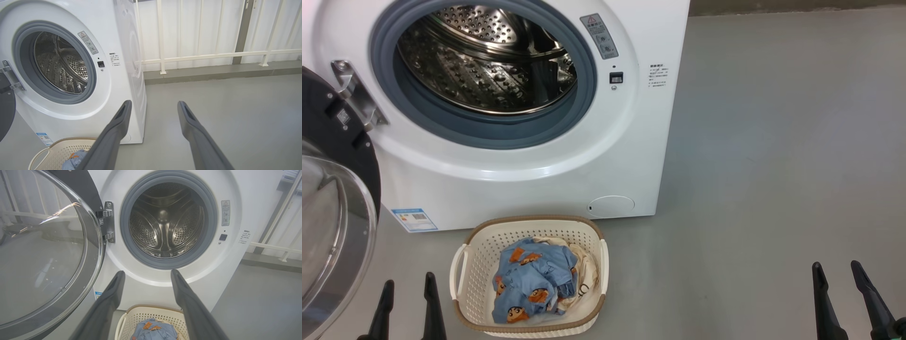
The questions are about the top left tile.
Give the range difference of the spot at x=202, y=29 relative to the spot at x=50, y=45. Measure in millimetres.
Answer: Approximately 528mm
Give the range difference of the spot at x=236, y=64 relative to the spot at x=58, y=134. Measure in millimetres.
Answer: Approximately 721mm
Give the range difference of the white railing at x=200, y=56 relative to the spot at x=273, y=131. Measure in millimetres.
Answer: Approximately 617mm
please estimate depth for the spot at x=148, y=49
Measure in millimetres.
Answer: Approximately 1200mm
Is the spot at x=119, y=124 nearer than 90mm to the camera or not?
Answer: Yep
How far off is the spot at x=58, y=134 from the white railing at x=200, y=56 in millimetres?
Answer: Approximately 1283mm
distance from the spot at x=50, y=45 to the spot at x=148, y=49 in millimetres?
Answer: Approximately 808mm
Distance of the spot at x=273, y=131 relative to the spot at x=119, y=124 in millimetres?
Answer: Approximately 859mm
